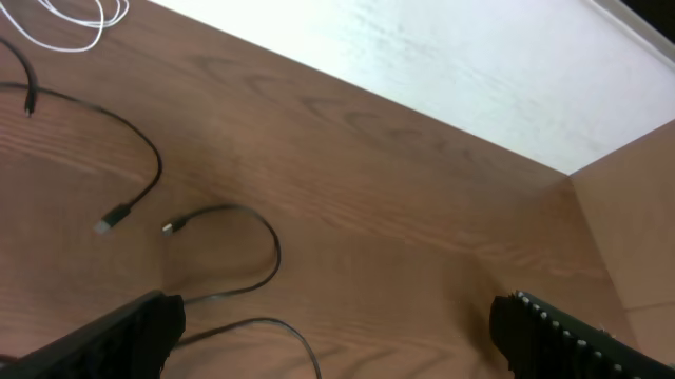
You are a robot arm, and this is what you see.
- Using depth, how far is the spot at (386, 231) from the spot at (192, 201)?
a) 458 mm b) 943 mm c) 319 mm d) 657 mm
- c
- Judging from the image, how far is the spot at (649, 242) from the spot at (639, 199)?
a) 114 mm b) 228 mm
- a
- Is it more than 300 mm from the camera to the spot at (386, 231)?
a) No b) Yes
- b
